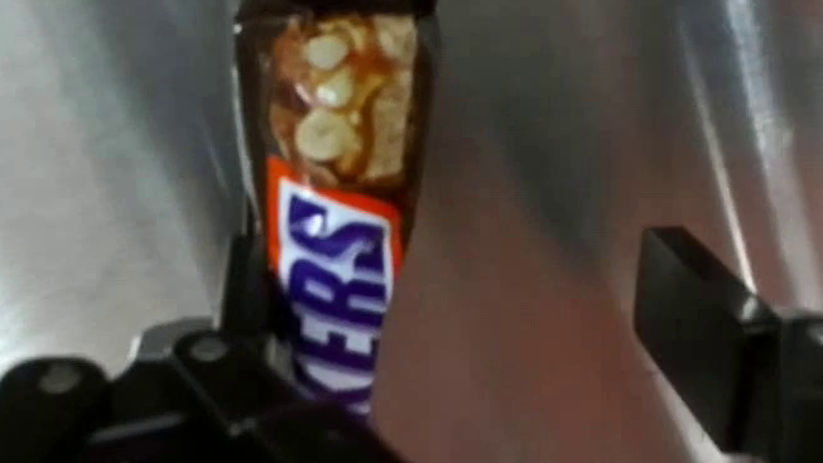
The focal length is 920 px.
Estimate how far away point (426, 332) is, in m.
0.173
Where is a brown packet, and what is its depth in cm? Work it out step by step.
Location: (336, 13)
Edges: (245, 167), (419, 167)
Size in the image = 419 - 245 = 174 px
Physical size ≈ 2.7 cm
Distance = focal length × physical size / size in the image = 920 × 2.7 / 174 = 14.3 cm
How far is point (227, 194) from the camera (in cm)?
16.4
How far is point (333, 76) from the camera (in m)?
0.135
